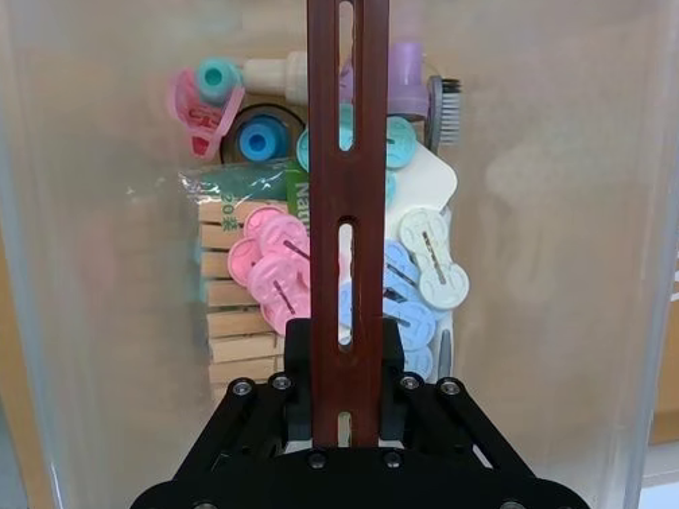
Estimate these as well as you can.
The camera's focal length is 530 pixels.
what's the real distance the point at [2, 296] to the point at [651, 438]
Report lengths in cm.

Roughly 50.2 cm in a straight line.

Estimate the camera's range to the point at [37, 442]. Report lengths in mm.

Approximately 336 mm.

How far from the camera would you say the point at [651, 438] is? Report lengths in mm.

Its depth is about 444 mm.

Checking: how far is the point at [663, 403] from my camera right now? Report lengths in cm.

That's 43.8 cm.

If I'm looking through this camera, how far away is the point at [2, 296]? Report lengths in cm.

Maybe 31.4 cm.

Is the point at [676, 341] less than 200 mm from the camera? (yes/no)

No.

